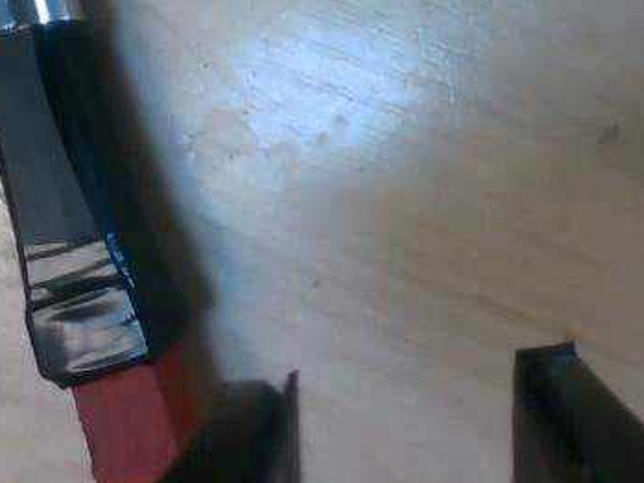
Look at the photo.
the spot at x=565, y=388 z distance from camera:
10 centimeters.
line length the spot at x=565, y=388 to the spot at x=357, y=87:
15 centimeters.
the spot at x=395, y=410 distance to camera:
25 centimeters.
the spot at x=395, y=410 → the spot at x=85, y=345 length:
7 centimeters.
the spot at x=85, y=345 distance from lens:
23 centimeters.
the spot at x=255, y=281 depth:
25 centimeters.
